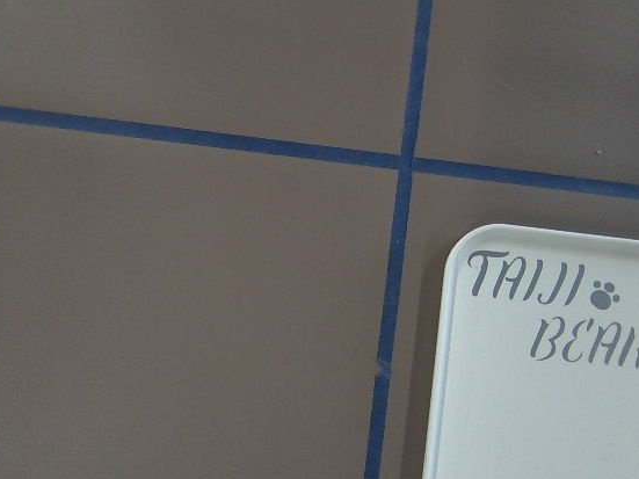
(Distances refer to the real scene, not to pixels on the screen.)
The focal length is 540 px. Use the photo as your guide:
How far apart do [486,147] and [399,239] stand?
0.277 ft

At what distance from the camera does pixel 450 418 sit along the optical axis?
355 mm

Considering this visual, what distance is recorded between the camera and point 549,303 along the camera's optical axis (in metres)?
0.362

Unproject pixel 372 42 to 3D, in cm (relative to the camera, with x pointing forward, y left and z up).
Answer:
(36.1, -3.5, 13.1)

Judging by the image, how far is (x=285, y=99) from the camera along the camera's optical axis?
0.356 meters

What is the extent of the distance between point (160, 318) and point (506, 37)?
11.63 inches

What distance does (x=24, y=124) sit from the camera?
1.133 ft

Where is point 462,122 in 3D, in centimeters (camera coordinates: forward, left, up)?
(36.3, -9.5, 7.8)

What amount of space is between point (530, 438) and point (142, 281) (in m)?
0.274

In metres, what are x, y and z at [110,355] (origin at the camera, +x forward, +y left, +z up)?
(0.345, 0.135, -0.075)

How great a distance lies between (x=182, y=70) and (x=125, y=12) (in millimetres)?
54

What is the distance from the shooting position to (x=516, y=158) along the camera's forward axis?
0.365 m

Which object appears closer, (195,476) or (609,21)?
(195,476)

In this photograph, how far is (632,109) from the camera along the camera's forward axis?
1.216 ft

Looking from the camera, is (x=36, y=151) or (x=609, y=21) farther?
(x=609, y=21)

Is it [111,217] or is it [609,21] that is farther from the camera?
[609,21]

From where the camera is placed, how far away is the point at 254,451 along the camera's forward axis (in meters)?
0.349

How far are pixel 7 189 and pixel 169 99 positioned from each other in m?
0.121

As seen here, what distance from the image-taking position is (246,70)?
13.98 inches

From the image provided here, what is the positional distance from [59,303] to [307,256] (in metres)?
0.164

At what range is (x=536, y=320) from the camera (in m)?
0.361
